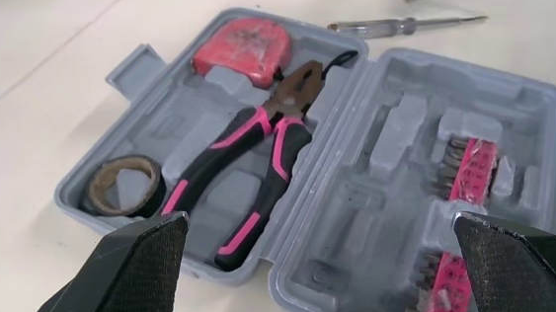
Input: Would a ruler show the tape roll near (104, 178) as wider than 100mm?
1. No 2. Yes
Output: 1.
